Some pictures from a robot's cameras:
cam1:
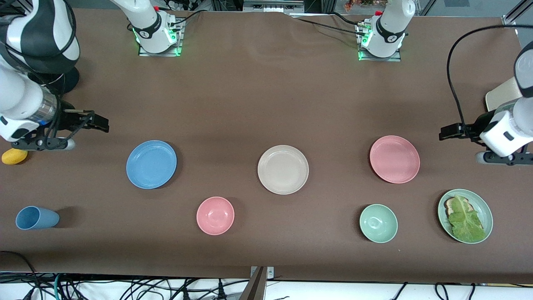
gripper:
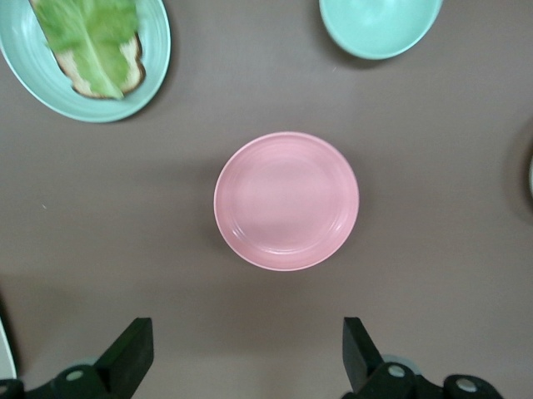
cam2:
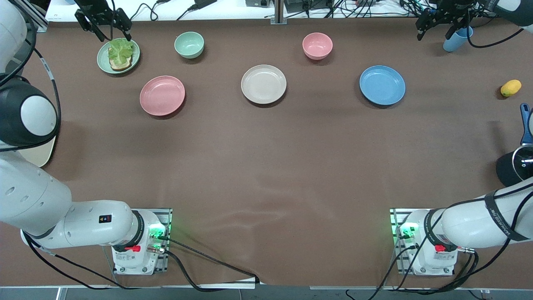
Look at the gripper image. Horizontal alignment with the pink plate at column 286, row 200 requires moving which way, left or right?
For the pink plate at column 286, row 200, it's right.
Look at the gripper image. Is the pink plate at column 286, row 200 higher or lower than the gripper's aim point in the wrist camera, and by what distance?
4.0 cm up in the tool frame.
